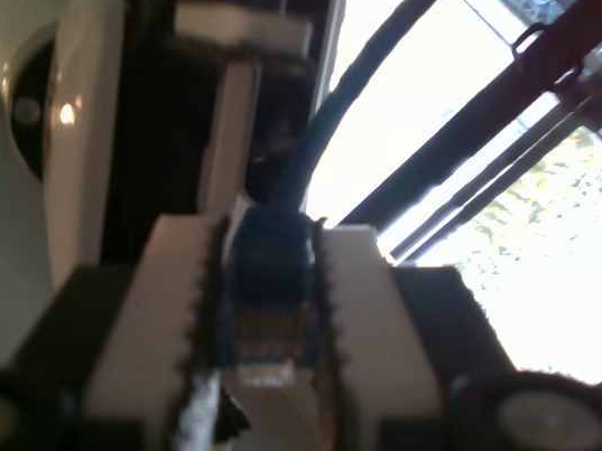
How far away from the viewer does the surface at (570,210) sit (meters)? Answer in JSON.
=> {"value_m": 2.97}
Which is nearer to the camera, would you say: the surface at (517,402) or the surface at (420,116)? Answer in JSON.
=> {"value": "surface at (517,402)"}
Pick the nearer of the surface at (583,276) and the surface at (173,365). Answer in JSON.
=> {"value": "surface at (173,365)"}
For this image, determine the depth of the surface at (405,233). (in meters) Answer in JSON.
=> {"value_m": 3.05}
